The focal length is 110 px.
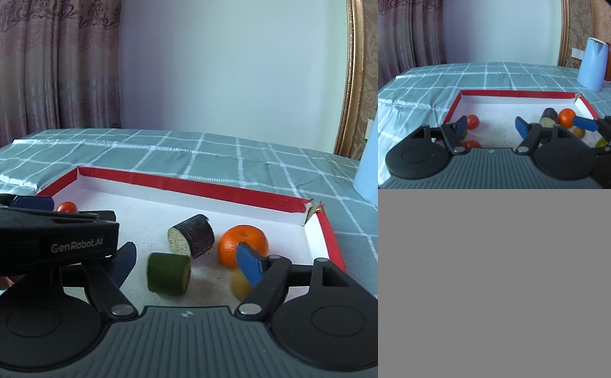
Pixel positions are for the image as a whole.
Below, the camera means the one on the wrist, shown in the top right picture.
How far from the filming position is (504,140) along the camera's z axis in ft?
0.545

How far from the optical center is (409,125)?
0.178 meters

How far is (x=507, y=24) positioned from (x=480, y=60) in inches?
18.98

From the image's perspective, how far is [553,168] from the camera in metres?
0.039

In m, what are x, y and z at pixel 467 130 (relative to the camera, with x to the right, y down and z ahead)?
(-0.042, 0.069, 0.179)

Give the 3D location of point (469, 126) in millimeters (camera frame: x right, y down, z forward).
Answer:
(-38, 60, 179)

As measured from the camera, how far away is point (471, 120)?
180 mm

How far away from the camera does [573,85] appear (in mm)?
353

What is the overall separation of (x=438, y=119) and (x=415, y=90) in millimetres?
186

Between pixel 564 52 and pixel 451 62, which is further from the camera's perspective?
pixel 451 62

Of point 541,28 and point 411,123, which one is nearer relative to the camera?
point 411,123

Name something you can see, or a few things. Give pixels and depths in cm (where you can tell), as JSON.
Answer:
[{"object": "tray", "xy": [518, 94], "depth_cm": 24.3}, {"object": "blue kettle", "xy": [592, 65]}, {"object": "checked tablecloth", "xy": [480, 78], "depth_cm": 38.0}]

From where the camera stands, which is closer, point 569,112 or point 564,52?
point 569,112

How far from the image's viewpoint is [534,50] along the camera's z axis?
938 millimetres

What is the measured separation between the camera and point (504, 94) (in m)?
0.244

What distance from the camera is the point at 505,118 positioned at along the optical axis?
8.30 inches

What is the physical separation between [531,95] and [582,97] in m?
0.156

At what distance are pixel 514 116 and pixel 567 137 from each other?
0.484 feet
